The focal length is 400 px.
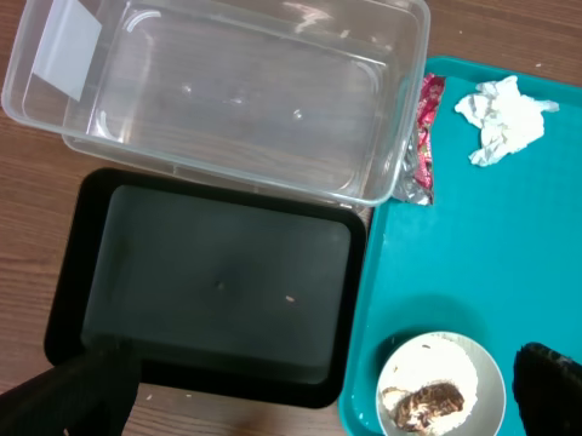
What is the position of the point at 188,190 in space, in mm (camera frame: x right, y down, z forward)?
(-102, -27, 410)

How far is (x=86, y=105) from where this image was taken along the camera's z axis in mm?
412

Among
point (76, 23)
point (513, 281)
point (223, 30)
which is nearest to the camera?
point (76, 23)

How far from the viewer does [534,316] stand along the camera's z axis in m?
0.393

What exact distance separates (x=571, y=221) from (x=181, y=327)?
0.427 metres

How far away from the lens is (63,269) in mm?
378

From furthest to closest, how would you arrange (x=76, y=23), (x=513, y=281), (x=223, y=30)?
(x=223, y=30) → (x=513, y=281) → (x=76, y=23)

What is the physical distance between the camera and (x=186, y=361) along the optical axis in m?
0.399

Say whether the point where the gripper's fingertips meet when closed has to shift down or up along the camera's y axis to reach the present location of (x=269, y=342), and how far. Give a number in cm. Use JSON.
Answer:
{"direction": "down", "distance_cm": 9.1}

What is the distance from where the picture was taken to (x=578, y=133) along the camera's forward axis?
0.408 metres

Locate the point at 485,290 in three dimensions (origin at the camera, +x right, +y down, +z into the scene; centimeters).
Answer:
(20.5, 7.6, 39.7)

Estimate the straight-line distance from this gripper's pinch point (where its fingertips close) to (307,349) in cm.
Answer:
31.7

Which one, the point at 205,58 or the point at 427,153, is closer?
the point at 427,153

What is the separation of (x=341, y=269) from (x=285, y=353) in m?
0.101

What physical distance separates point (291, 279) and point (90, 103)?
0.269 m

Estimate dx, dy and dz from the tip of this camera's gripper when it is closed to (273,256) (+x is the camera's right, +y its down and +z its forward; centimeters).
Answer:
(-2.5, 0.5, 31.1)

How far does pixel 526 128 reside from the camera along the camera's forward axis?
0.384 metres

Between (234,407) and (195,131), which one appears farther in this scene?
(195,131)

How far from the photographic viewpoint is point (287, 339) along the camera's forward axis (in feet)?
1.305

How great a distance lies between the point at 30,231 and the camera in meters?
0.416

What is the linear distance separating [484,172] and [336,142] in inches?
6.43

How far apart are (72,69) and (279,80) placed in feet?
0.633

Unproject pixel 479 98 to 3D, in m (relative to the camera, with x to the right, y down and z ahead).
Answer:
(0.197, -0.125, 0.395)

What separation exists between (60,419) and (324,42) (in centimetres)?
42.0

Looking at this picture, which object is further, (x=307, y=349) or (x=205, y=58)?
(x=205, y=58)

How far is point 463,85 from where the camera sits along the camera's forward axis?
16.32 inches

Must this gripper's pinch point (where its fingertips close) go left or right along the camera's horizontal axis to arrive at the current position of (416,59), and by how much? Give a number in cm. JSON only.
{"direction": "right", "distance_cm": 9.6}
